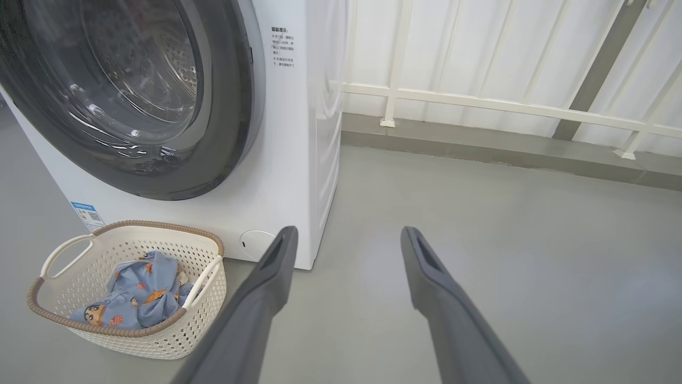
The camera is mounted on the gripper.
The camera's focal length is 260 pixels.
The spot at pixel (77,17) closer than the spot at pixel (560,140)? yes
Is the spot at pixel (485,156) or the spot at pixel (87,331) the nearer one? It looks like the spot at pixel (87,331) is nearer.
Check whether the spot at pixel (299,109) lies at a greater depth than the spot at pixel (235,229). no
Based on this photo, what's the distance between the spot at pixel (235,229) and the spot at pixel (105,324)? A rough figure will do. I'd say 24cm.
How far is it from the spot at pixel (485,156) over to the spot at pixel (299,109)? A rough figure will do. Estimated: 96cm.
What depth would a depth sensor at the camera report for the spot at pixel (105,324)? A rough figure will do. Maybe 38cm.
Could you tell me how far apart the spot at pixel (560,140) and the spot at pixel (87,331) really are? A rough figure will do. Approximately 164cm.
